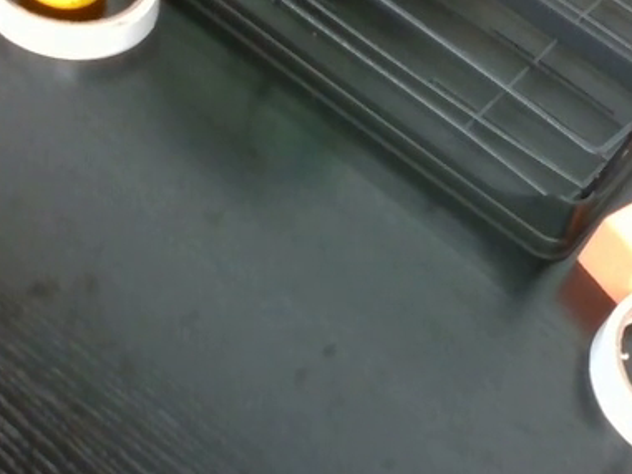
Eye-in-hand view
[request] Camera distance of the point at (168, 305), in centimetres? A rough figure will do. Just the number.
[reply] 47
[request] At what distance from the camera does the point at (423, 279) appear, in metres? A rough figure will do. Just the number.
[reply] 0.50
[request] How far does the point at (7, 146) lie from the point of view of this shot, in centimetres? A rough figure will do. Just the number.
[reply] 50
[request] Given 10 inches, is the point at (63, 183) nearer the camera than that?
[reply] No.
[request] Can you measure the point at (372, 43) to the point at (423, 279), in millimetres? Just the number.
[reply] 143
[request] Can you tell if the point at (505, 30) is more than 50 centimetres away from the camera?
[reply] Yes.
